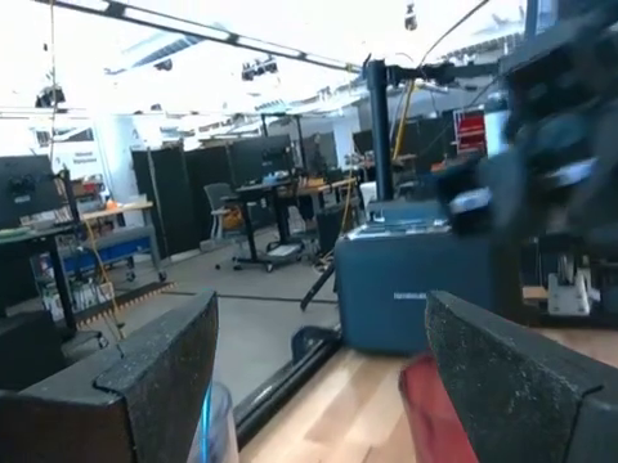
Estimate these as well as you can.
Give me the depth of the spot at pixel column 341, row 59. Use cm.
Its depth is about 533.5 cm.
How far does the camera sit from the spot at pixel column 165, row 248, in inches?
Close to 197.3 in.
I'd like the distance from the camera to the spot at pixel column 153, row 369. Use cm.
About 6.5 cm from the camera.
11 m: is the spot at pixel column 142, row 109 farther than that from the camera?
no
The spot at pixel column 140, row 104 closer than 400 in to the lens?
yes
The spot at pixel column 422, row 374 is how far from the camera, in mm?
The depth is 259 mm.
